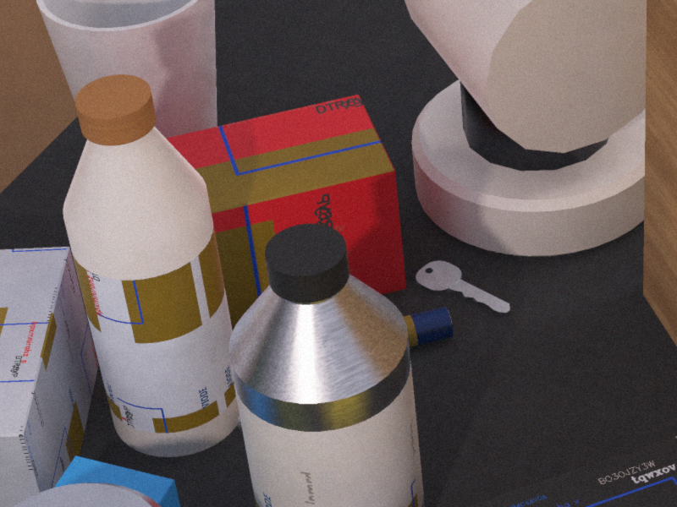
Query: Looking at the picture, what's the actual width of the bottle at [150, 275]? A rough figure will do.
Result: Approximately 6 cm
Query: How far off is the bottle at [150, 275] from whoever took this picture? A rough figure will do.
Result: Approximately 75 cm
Query: distance camera the key
A rough figure will do.
Result: Approximately 88 cm
